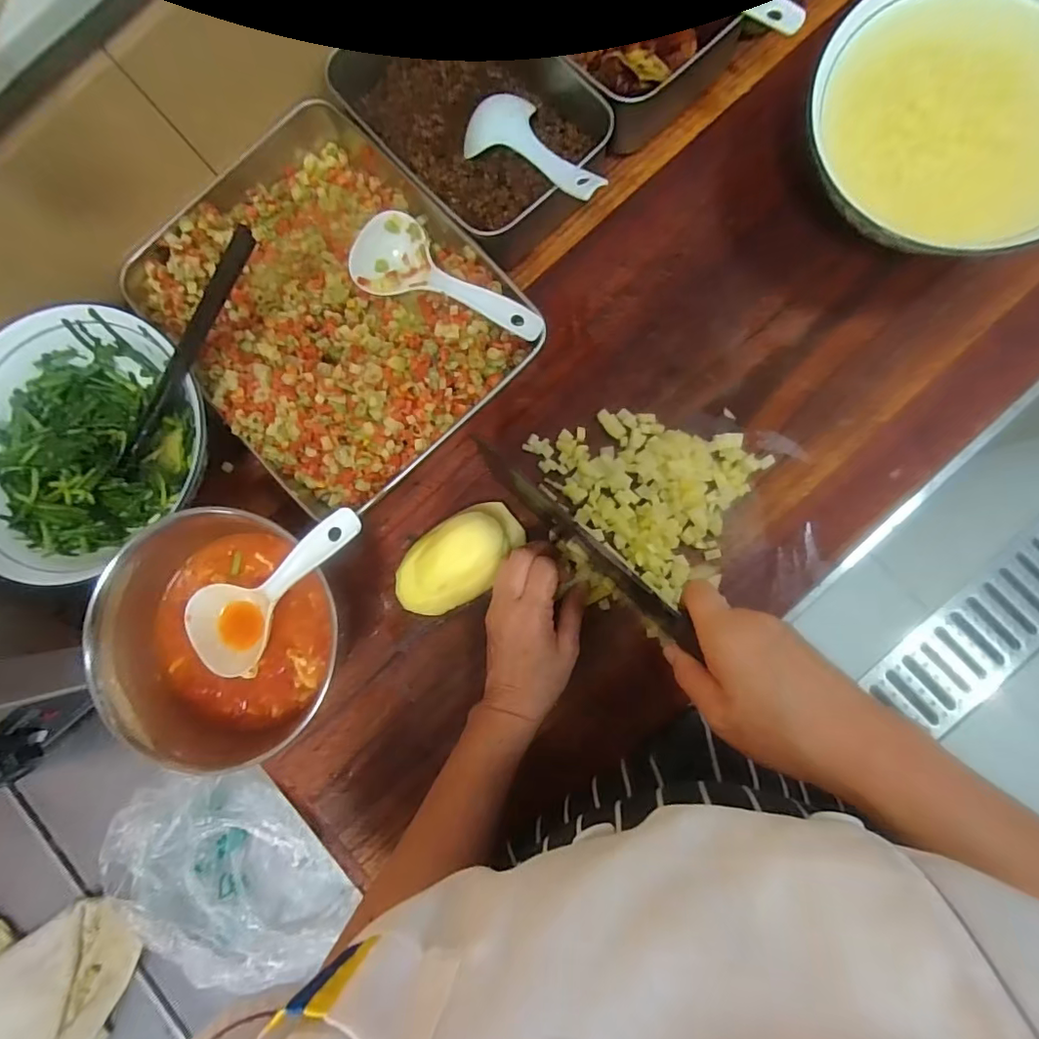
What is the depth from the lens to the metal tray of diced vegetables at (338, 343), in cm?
44.3
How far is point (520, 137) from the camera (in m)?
0.403
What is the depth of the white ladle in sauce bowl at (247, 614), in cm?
37.8
